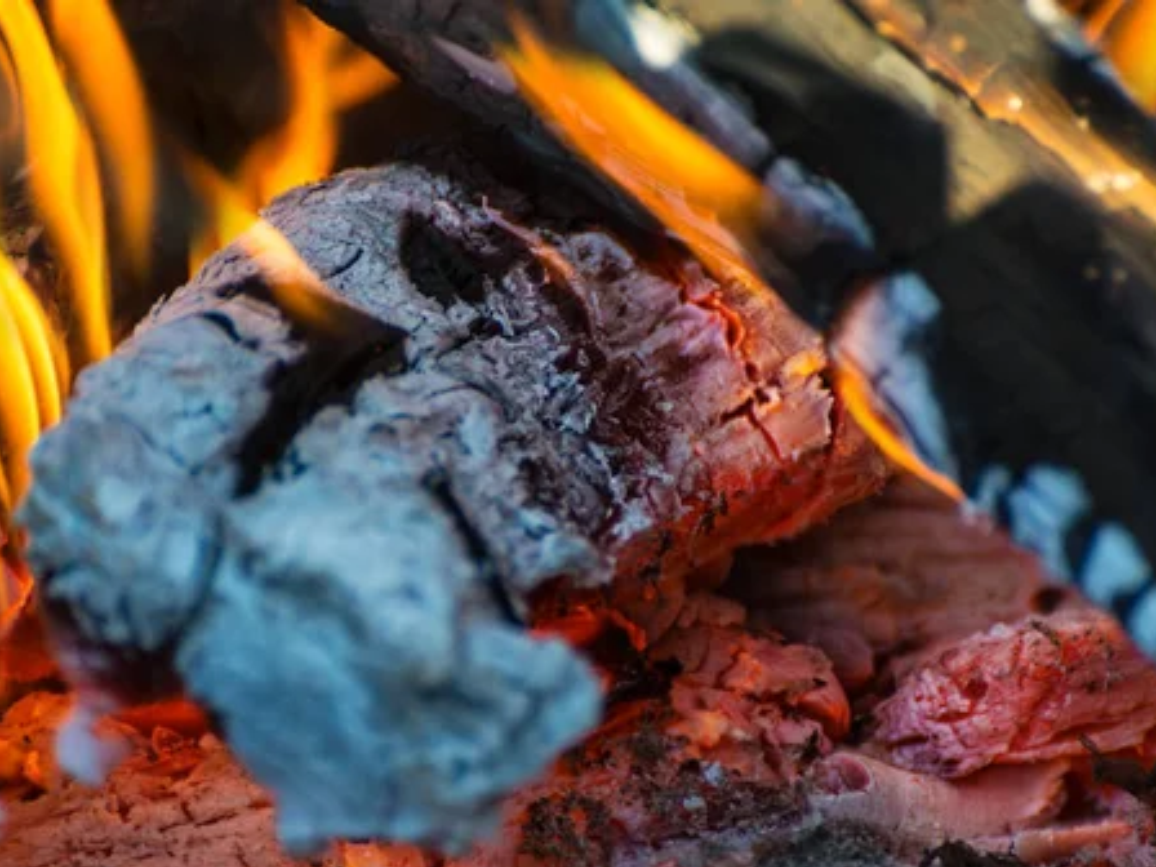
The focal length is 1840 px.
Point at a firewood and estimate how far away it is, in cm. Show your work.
Location: (424, 491)
Edge pixels: (68, 630), (811, 336)
Size in pixels = √((811 - 68)² + (630 - 336)²) = 799 px
True size ≈ 13.0 cm
Distance from the camera = focal length × true size / size in pixels = 1840 × 13.0 / 799 = 29.9 cm
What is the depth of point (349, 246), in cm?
35.8
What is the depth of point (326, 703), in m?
0.28
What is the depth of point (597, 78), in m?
0.34
